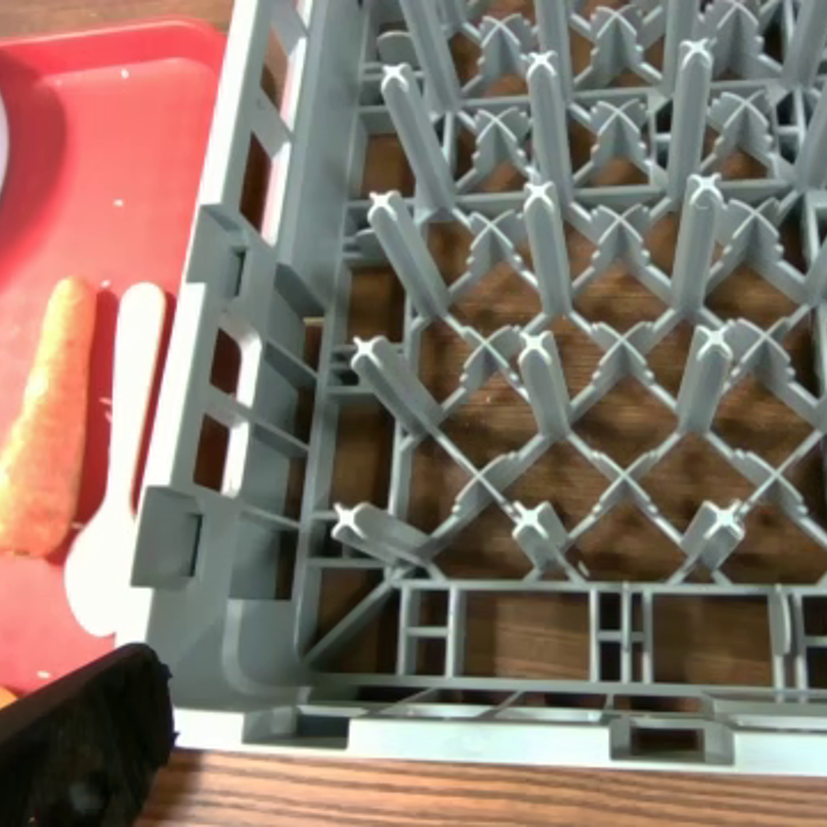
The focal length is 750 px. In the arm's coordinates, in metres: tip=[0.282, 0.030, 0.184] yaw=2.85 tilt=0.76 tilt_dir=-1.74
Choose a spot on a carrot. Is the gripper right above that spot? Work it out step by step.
Carrot: at (40, 449)
Spot straight below the gripper: (577, 670)
Error right in the image ≈ -0.219 m
Error up in the image ≈ 0.083 m
Image right, in the arm's axes = (cos(yaw), sin(yaw)) = (cos(2.85), sin(2.85)) = (-0.958, 0.287)
Image up, in the arm's axes = (-sin(yaw), cos(yaw)) = (-0.287, -0.958)
Move = error right × image right + error up × image up = -0.219 × (-0.958, 0.287) + 0.083 × (-0.287, -0.958) = (0.186, -0.142) m
Goal = tip + move = (0.282, 0.030) + (0.186, -0.142) = (0.468, -0.112) m
Distance to move = √(0.186² + (-0.142)²) = 0.234 m
Lined up (within 0.02 m)? 0.234 ≥ 0.02, so no
